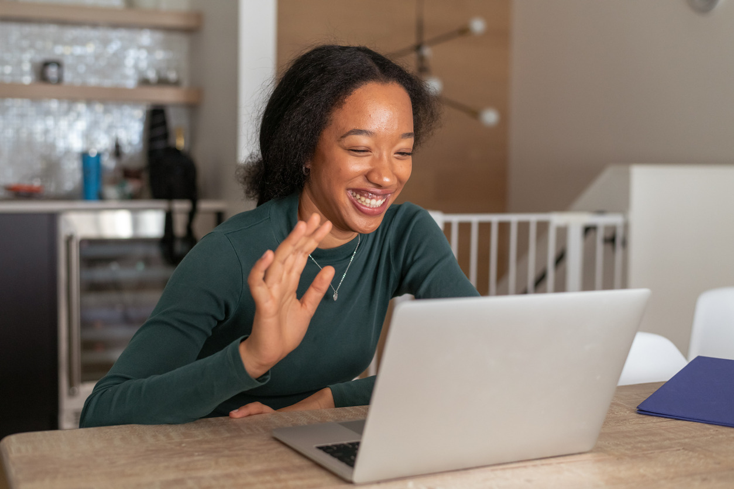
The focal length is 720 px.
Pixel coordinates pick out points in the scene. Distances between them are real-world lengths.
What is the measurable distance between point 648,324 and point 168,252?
203 cm

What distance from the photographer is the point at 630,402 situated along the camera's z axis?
1073 millimetres

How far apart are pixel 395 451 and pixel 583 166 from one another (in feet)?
12.1

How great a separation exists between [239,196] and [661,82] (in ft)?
7.01

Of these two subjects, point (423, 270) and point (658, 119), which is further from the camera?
point (658, 119)

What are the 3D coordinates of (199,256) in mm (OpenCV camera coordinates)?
(-262, 19, 1125)

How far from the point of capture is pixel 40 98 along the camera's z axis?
3.26 metres

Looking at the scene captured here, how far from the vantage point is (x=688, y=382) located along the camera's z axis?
108 cm

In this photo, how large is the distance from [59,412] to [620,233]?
2461 mm

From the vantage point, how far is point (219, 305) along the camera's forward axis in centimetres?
113

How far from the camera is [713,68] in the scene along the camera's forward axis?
10.5ft

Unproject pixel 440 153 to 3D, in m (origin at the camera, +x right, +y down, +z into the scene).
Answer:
(0.47, -0.58, 4.62)

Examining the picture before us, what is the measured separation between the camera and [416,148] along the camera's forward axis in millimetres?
1501

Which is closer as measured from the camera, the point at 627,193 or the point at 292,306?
the point at 292,306

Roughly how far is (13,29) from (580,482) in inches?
138

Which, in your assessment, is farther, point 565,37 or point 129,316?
point 565,37

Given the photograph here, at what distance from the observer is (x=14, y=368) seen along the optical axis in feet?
9.72

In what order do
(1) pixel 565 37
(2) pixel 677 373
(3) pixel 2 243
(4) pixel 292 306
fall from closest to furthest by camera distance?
(4) pixel 292 306 → (2) pixel 677 373 → (3) pixel 2 243 → (1) pixel 565 37

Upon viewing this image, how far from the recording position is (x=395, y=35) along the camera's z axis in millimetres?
4449

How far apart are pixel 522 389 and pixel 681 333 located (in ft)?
8.02

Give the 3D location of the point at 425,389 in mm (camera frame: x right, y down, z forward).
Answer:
(57, 139, 690)

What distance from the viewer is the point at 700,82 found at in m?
3.28

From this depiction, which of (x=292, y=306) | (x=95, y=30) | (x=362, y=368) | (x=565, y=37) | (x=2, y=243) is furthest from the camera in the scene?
(x=565, y=37)
